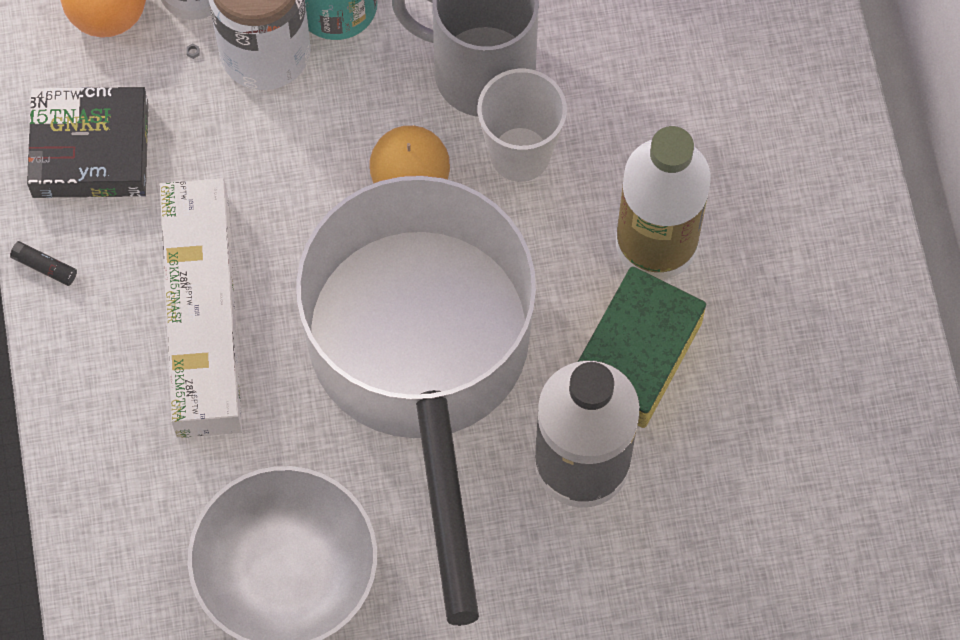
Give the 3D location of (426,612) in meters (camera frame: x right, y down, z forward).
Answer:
(-0.038, 0.209, 1.940)

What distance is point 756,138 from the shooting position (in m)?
2.07

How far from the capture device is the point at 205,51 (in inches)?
82.60

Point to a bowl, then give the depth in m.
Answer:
(282, 555), 1.950 m

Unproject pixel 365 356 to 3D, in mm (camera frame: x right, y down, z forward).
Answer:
(-84, 27, 2005)

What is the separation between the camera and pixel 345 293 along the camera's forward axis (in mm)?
2023

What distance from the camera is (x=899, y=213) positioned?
2.05 metres

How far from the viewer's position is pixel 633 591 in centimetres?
194.6

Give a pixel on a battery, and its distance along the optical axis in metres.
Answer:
(43, 263), 2.020 metres

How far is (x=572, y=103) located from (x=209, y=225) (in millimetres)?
298

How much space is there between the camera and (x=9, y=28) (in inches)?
82.86

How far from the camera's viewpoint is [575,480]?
75.19 inches

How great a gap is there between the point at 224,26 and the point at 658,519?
18.93 inches

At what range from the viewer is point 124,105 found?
2.05 m

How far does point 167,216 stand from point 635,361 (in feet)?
1.19

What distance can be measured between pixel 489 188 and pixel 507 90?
0.266ft
